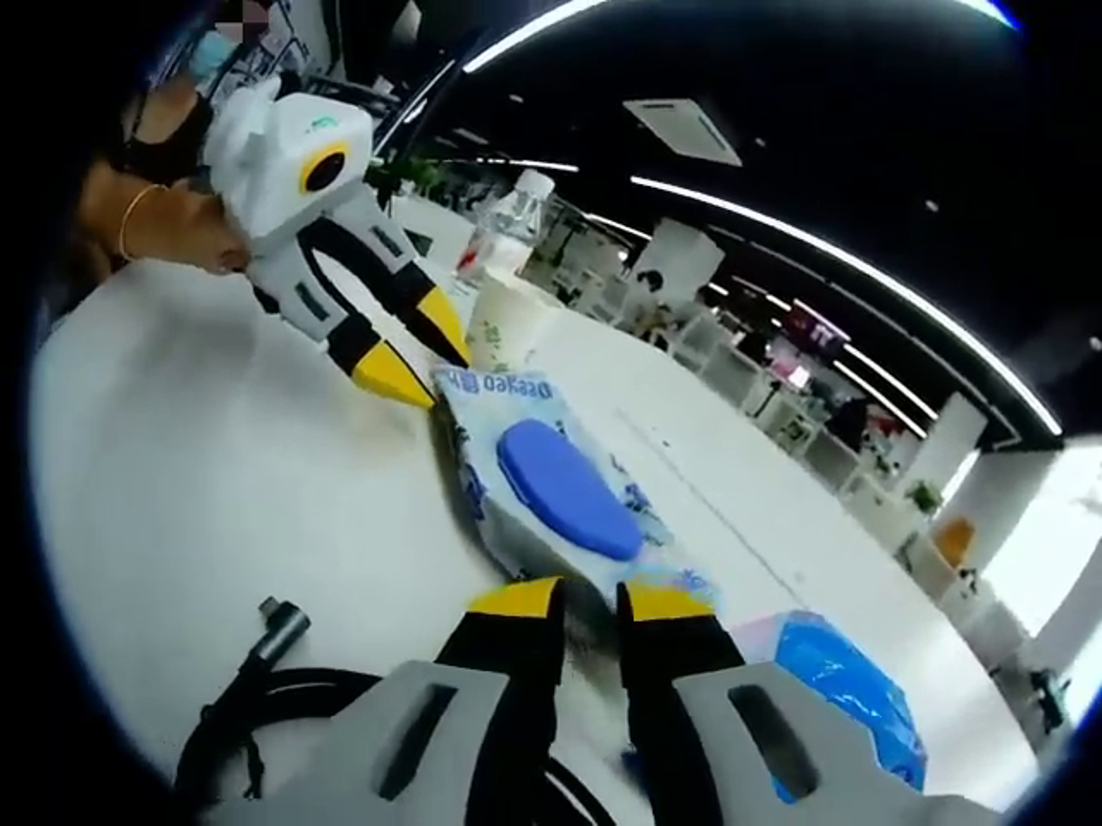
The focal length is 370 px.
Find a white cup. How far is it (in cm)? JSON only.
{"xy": [513, 314], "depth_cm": 25.6}
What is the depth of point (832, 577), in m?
0.325
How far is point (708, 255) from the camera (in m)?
4.550
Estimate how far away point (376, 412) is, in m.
0.192
